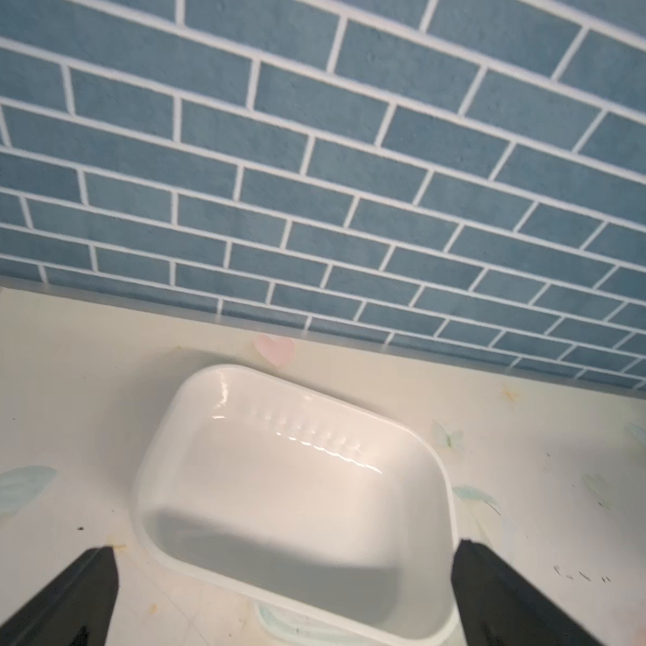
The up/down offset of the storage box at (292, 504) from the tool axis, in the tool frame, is 186 mm down.
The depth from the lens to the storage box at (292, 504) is 336 mm.
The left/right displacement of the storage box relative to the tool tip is 8 mm right.
